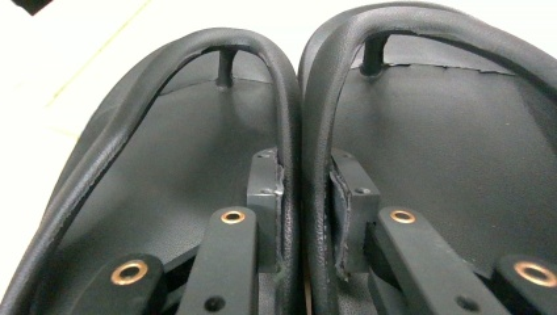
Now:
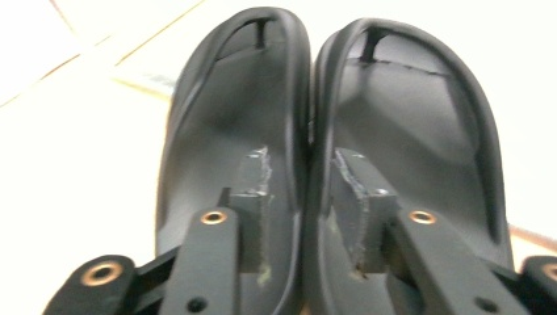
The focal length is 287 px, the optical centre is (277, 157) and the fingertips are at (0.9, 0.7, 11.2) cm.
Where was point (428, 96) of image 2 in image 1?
[474, 100]
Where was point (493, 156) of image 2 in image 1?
out of view
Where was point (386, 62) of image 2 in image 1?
[405, 65]
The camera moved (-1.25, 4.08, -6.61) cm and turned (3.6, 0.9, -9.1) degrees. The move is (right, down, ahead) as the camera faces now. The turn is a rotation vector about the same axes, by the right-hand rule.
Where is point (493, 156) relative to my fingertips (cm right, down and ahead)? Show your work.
In image 1: out of view, so can't triangulate
Depth by eye: about 18.7 cm
Right of the camera = (x - centre x) * depth / focal length = (493 - 277) * 18.7 / 287 = 14.1 cm
Down from the camera = (y - centre y) * depth / focal length = (156 - 157) * 18.7 / 287 = -0.1 cm
From the fingertips = (right, down, depth) - fingertips = (14.1, -0.1, 18.7) - (0.9, 0.7, 11.2) = (13.2, -0.8, 7.5) cm
Would the fingertips close on that exact spot? no
